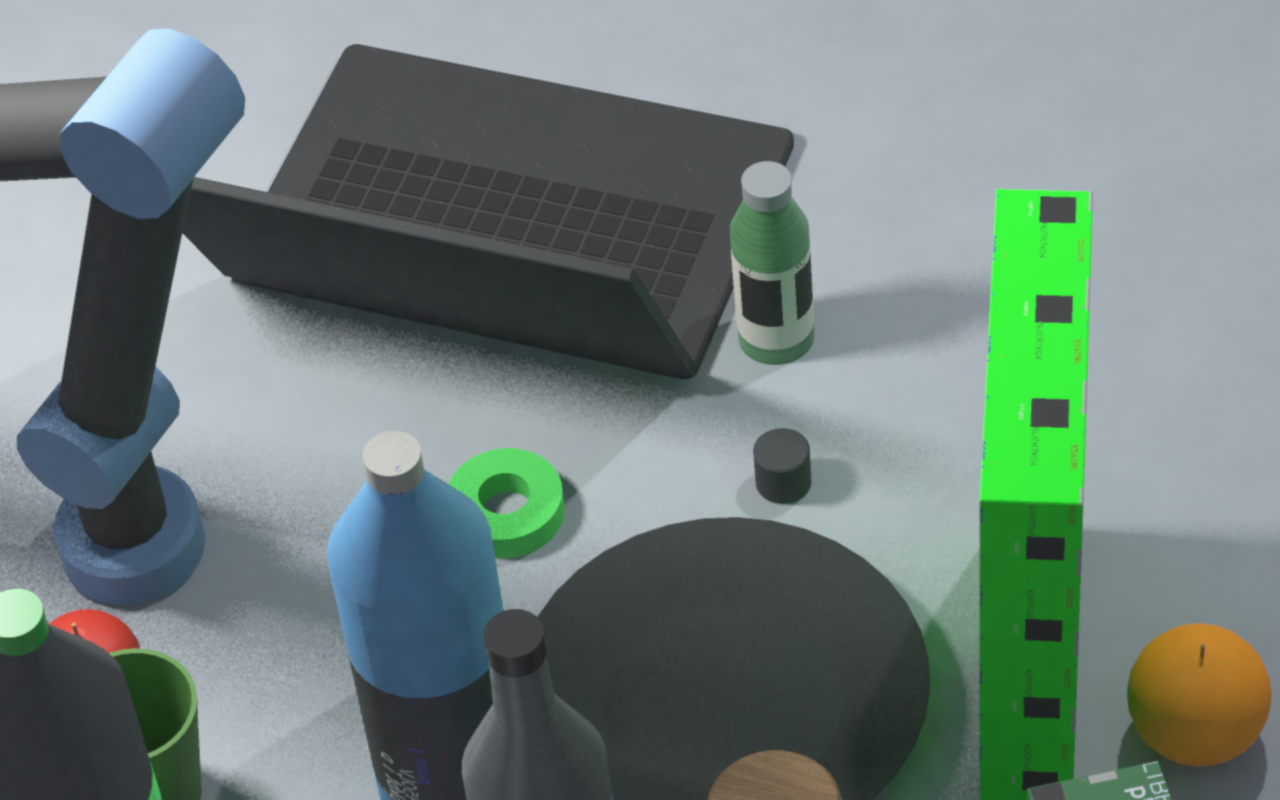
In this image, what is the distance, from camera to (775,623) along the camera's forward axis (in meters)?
2.211

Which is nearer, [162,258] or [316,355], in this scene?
[162,258]

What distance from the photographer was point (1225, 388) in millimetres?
2308

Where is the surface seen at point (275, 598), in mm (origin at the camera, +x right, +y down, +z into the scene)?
(-221, 120, 2254)

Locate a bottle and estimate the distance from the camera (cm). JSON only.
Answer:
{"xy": [772, 268], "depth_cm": 227.5}

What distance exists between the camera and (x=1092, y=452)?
2283 millimetres

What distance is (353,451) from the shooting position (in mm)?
2324

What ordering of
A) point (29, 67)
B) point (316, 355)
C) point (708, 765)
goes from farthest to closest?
point (29, 67) > point (316, 355) > point (708, 765)

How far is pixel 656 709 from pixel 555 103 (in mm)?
495

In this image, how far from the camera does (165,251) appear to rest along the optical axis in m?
1.998

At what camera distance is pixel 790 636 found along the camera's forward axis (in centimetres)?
220.5

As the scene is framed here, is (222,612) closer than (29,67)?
Yes

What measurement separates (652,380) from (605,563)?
16.3 cm

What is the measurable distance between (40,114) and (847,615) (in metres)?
0.578

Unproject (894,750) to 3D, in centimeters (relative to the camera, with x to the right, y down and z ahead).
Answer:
(14.5, 20.0, 212.8)

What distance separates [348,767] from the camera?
217.1cm

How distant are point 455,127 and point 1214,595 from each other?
24.20 inches

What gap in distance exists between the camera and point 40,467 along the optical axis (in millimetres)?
2185
